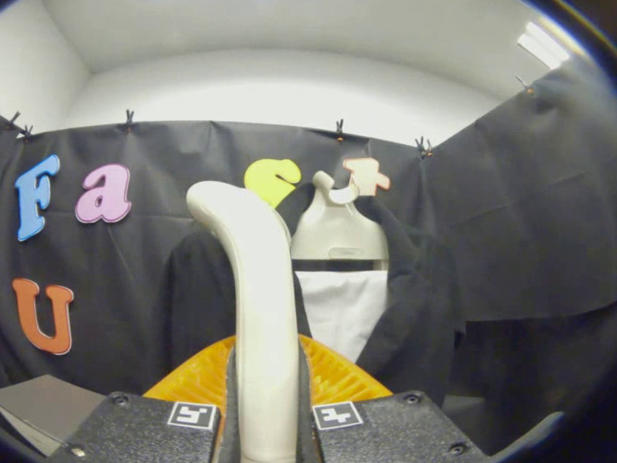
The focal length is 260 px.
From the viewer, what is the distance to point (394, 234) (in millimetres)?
321

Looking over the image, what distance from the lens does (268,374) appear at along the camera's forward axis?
0.294ft

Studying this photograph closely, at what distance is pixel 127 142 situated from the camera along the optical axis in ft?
2.127

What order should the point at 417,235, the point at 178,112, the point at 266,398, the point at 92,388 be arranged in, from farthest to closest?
1. the point at 178,112
2. the point at 92,388
3. the point at 417,235
4. the point at 266,398

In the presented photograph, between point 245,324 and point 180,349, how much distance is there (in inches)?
6.89

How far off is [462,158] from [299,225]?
809 millimetres

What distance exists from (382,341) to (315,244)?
0.147 metres

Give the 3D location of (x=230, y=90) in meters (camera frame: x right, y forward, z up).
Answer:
(-0.302, 0.893, 0.678)

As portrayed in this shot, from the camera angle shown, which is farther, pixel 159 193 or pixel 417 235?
pixel 159 193

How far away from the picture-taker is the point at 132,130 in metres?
0.666

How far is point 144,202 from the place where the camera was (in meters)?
0.619

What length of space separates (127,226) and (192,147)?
35.0 cm

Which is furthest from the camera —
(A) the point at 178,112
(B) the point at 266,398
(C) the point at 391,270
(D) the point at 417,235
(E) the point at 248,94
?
(E) the point at 248,94

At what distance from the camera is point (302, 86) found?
99.5 cm

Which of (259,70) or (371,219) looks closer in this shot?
(371,219)

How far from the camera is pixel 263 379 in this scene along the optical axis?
3.45 inches

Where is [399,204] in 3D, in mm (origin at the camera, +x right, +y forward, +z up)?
(344, 929, 113)

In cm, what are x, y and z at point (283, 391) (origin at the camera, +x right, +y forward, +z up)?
(-0.7, 8.5, -7.4)

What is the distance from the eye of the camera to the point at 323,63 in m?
1.094

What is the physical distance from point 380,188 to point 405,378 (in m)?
0.782

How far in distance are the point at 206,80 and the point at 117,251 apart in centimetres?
90.5

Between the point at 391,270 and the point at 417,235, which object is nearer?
the point at 391,270

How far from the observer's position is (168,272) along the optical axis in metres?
0.257
